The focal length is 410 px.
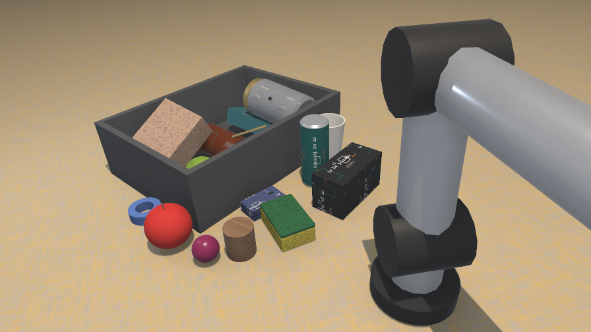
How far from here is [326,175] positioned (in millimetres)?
692

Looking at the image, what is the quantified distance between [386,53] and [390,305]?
0.316 metres

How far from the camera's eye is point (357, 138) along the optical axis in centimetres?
94.4

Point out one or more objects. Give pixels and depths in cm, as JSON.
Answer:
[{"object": "box", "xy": [345, 180], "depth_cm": 67.8}, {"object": "jar", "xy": [273, 100], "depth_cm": 85.4}, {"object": "ball", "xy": [205, 248], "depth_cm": 61.1}, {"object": "cylinder", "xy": [239, 239], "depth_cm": 60.9}]

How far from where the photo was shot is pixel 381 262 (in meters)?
0.536

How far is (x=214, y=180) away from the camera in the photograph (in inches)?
26.57

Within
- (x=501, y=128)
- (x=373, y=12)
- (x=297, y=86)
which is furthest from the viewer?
(x=373, y=12)

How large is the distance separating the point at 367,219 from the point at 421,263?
0.753ft

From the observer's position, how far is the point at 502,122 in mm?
314

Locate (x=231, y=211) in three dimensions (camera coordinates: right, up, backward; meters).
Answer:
(-0.114, -0.081, -0.734)

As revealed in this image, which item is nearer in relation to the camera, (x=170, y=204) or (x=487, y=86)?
(x=487, y=86)

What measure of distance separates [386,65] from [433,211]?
17.0 cm

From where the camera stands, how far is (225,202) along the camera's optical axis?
715 millimetres

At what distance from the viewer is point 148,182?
0.745 metres

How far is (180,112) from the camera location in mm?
821

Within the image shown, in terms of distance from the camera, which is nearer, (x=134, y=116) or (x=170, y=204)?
(x=170, y=204)

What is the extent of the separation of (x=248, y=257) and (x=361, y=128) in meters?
0.482

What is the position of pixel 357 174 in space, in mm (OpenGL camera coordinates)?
(106, -14, -695)
